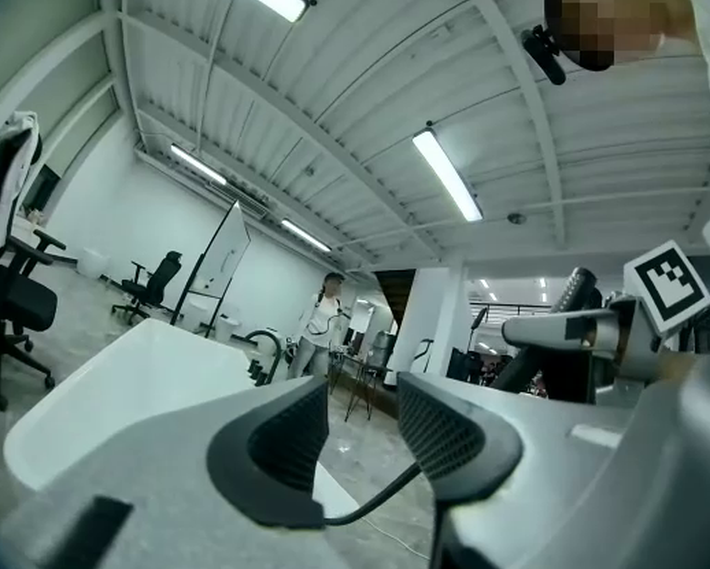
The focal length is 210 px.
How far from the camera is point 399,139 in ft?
5.991

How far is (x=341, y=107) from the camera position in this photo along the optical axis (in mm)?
1656

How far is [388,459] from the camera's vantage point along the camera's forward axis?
160.9 cm

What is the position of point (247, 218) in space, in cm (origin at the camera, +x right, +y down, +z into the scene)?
(-237.6, -143.5, 414.3)

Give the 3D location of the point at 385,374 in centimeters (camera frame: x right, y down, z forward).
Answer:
(61.0, 181.7, 394.1)

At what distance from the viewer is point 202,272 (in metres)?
1.535

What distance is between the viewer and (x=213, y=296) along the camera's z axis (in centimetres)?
213.5

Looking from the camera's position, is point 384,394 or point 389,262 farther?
point 389,262

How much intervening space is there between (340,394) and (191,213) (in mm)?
4729

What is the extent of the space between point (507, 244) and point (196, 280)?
376.4 centimetres

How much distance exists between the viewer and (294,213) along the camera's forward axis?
3.617 meters

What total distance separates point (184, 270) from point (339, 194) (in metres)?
3.558

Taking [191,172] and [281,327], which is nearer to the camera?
[191,172]

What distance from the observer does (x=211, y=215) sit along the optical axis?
3913 mm

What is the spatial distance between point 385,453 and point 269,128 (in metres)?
3.954

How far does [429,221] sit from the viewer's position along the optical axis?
2.933 metres
